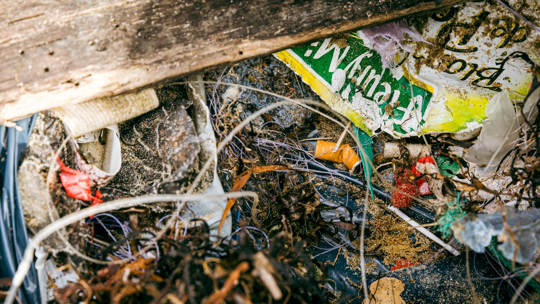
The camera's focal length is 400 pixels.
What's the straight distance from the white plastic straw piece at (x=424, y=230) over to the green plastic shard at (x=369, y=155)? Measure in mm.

47

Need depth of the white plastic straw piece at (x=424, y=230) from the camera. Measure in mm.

197

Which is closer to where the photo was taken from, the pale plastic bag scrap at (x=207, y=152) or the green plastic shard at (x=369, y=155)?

pale plastic bag scrap

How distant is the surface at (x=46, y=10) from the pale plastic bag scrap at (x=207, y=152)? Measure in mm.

78

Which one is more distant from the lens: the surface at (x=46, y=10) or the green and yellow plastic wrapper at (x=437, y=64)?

green and yellow plastic wrapper at (x=437, y=64)

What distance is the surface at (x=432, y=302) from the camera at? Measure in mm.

192

